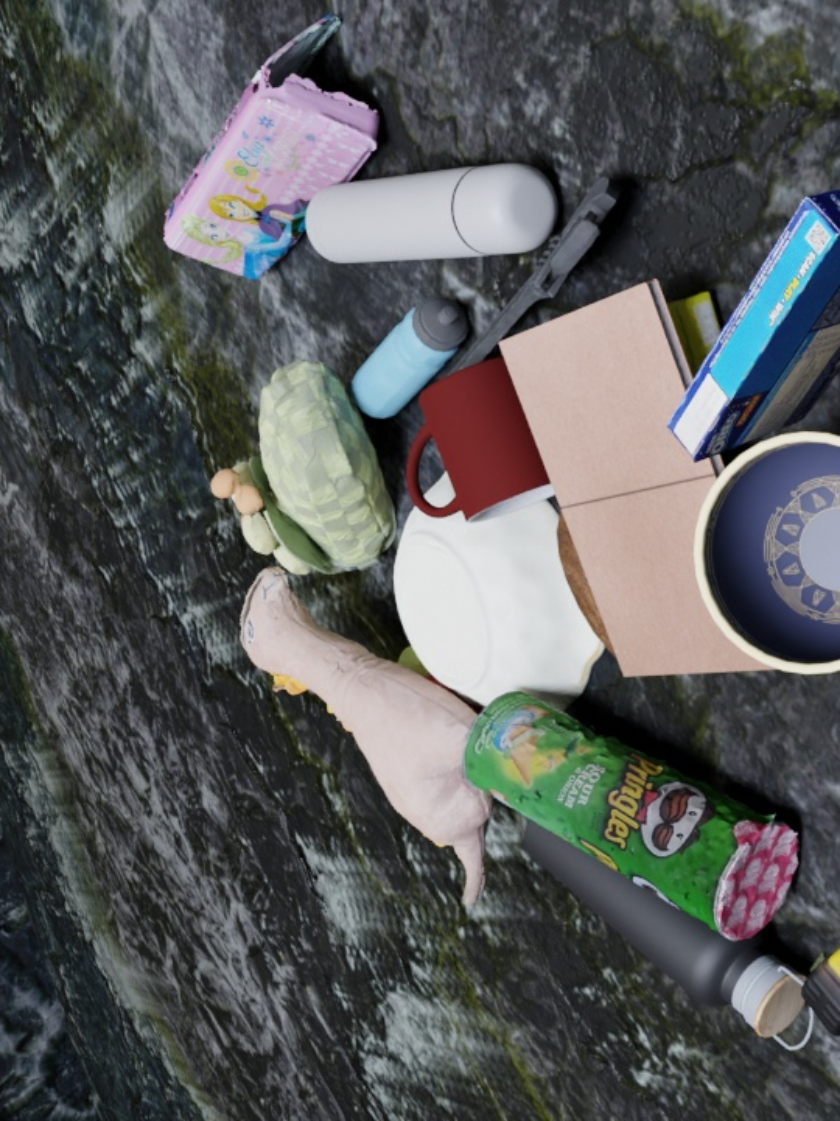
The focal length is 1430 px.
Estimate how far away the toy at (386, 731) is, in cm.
103.7
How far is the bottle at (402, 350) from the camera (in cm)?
96.1
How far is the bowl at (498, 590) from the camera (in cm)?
96.8
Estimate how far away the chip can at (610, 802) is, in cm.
86.4
